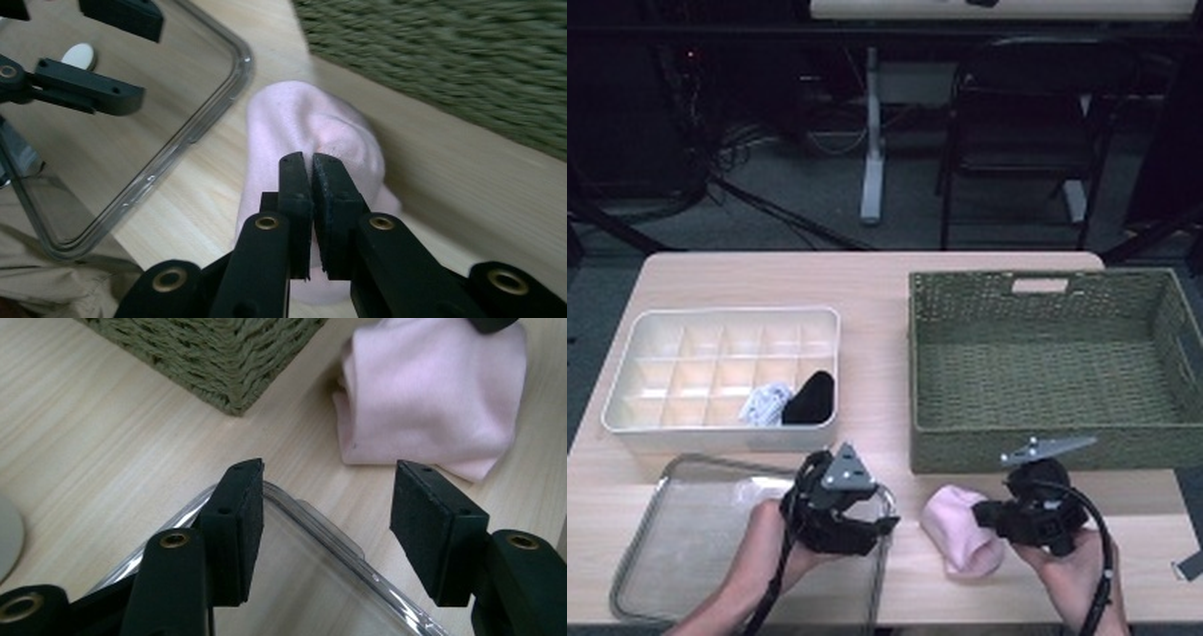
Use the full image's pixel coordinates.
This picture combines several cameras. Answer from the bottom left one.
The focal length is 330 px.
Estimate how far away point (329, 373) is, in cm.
20.4
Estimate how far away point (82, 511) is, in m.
0.158
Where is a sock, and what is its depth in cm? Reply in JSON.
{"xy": [433, 396], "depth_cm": 14.3}
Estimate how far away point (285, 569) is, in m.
0.152
